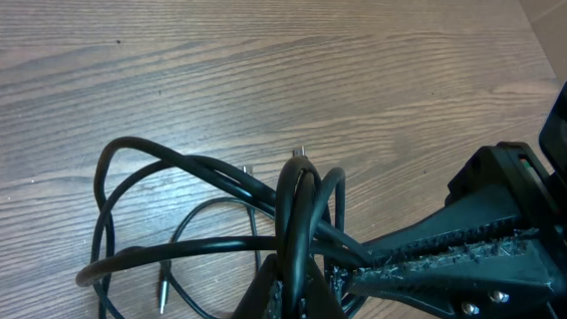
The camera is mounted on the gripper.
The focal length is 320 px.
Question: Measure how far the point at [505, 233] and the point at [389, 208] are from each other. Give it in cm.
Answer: My estimate is 27.8 cm.

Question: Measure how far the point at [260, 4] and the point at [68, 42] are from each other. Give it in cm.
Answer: My estimate is 22.4 cm.

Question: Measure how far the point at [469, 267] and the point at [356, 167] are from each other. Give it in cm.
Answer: My estimate is 28.4 cm.

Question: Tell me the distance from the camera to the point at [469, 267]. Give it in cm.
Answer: About 12.4 cm from the camera.

